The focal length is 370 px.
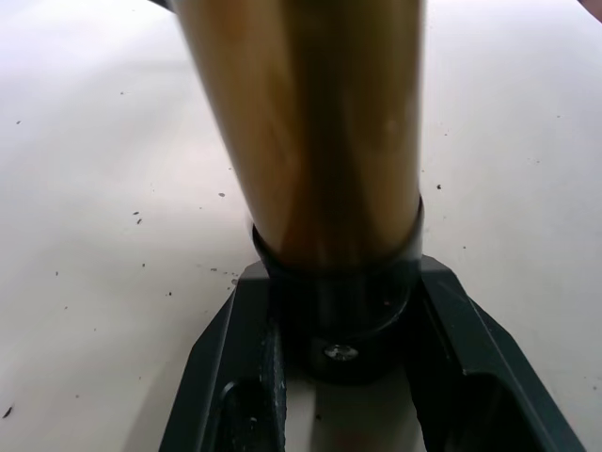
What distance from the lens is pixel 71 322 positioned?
0.326 feet

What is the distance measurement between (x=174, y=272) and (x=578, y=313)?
0.356 feet

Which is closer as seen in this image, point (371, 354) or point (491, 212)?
point (371, 354)

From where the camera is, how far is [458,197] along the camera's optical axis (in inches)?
4.87

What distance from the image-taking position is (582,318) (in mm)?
93

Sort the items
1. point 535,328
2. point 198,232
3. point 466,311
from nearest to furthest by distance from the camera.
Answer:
point 466,311, point 535,328, point 198,232

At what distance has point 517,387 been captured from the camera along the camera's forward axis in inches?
2.25

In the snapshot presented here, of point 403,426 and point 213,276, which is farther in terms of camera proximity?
point 213,276

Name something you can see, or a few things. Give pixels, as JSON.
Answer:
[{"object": "hand pump", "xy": [309, 141]}]

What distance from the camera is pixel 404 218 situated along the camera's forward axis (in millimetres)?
67

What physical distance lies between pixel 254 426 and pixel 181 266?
0.192 feet

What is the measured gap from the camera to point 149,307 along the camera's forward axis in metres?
0.101

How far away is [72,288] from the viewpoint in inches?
4.22

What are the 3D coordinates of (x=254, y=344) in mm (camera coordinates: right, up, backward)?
(-8, -20, -61)

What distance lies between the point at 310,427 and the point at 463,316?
41 mm

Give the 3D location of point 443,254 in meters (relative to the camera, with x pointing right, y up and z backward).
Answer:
(0.041, -0.009, -0.108)

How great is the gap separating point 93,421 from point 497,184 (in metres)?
0.135

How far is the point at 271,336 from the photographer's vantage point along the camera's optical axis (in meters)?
0.063
